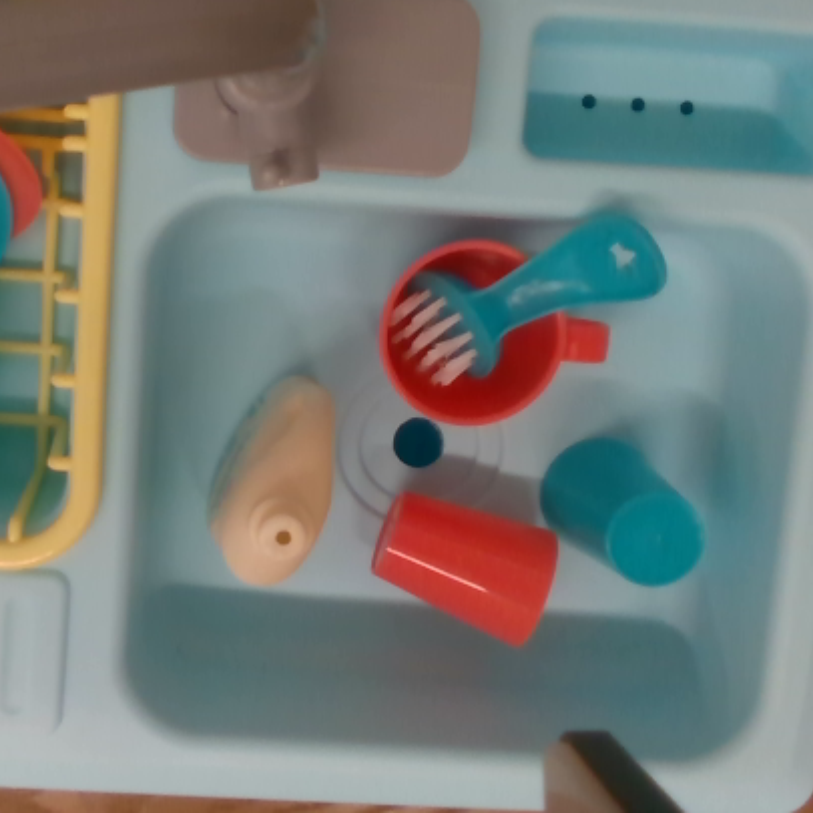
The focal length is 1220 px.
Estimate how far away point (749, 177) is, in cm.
36.3
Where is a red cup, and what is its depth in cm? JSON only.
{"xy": [468, 565], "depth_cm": 40.3}
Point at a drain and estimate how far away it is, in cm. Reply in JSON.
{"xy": [416, 442], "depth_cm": 43.5}
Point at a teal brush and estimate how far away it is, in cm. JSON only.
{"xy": [534, 288], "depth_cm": 37.6}
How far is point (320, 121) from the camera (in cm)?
33.7
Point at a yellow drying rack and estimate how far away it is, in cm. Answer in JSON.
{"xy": [65, 253], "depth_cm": 41.3}
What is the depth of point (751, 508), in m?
0.401
